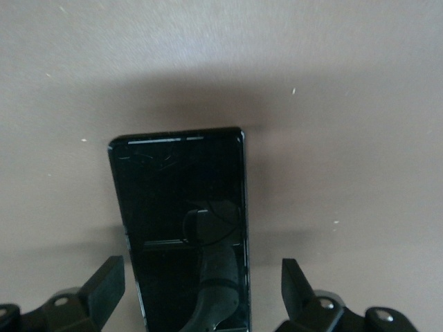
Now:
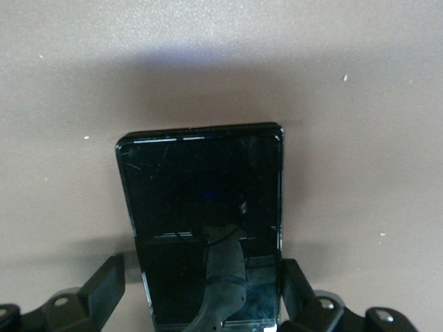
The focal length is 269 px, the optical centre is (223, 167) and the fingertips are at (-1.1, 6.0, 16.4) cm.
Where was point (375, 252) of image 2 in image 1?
[331, 237]
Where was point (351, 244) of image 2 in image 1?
[311, 231]
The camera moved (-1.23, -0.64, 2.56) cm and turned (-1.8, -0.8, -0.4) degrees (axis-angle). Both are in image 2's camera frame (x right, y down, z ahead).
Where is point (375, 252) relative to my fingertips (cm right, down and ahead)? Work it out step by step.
In image 1: (331, 237)
Lens distortion: small
Corrected for the turn = (331, 237) rotated by (1.8, 0.8, 0.4) degrees = (334, 229)
Shift in x = 334 - 375 = -41 px
Pixels from centre = 334 - 223 = 111 px
Depth = (focal length × move right - pixels from centre × move ahead) / shift = (269 × (-1.23) - 111 × 2.56) / (-41) = (-330.87 - 284.16) / (-41) = -615.03 / (-41) = 15.0 cm
Right of the camera = (x - centre x) × depth / focal length = (375 - 223) × 15.0 / 269 = 8.5 cm
Down from the camera = (y - centre y) × depth / focal length = (252 - 167) × 15.0 / 269 = 4.7 cm
Offset = (right, down, depth) - fingertips = (8.5, 4.7, 15.0) - (-1.1, 6.0, 16.4) = (9.6, -1.3, -1.4) cm
Between the fingers? no
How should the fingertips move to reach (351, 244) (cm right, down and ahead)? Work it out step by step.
In image 1: (311, 231)
Lens distortion: small
Corrected for the turn = (311, 231) rotated by (1.8, 0.8, 0.4) degrees = (314, 223)
Shift in x = 314 - 351 = -37 px
Pixels from centre = 314 - 223 = 91 px
Depth = (focal length × move right - pixels from centre × move ahead) / shift = (269 × (-1.23) - 91 × 2.56) / (-37) = (-330.87 - 232.96) / (-37) = -563.83 / (-37) = 15.2 cm
Right of the camera ≈ 7.4 cm
Down from the camera ≈ 4.4 cm
Offset = (right, down, depth) - fingertips = (7.4, 4.4, 15.2) - (-1.1, 6.0, 16.4) = (8.5, -1.6, -1.2) cm
Between the fingers? no
